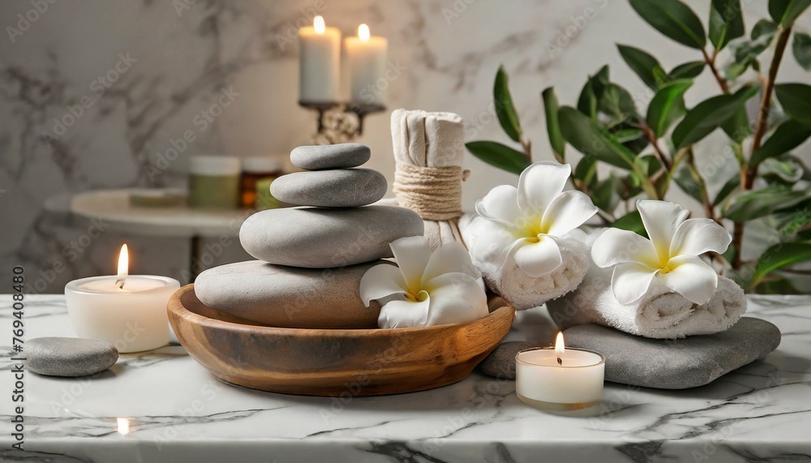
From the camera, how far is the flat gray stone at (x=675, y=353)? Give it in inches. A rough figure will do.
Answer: 26 inches, roughly.
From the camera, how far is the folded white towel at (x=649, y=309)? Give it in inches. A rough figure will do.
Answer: 26 inches, roughly.
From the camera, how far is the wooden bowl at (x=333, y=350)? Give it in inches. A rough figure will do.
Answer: 24 inches, roughly.
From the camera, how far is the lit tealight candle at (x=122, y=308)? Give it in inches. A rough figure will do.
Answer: 28 inches, roughly.
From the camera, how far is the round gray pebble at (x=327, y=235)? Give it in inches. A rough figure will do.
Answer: 25 inches, roughly.
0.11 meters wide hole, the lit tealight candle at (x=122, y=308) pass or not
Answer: yes
